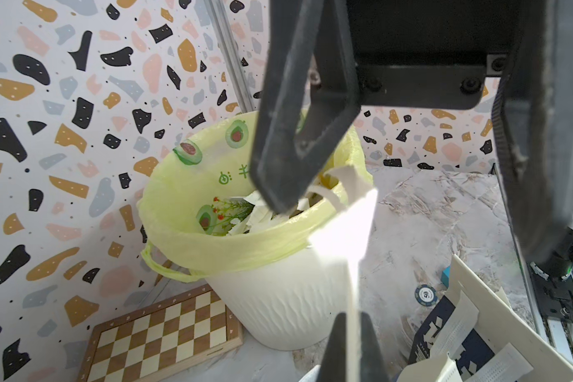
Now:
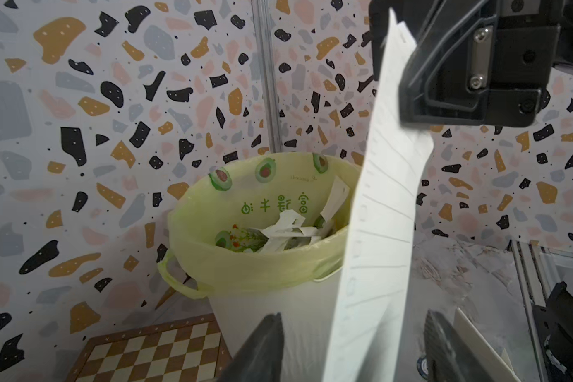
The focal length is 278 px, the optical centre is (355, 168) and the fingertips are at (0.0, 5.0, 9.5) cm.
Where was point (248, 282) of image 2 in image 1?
[241, 261]
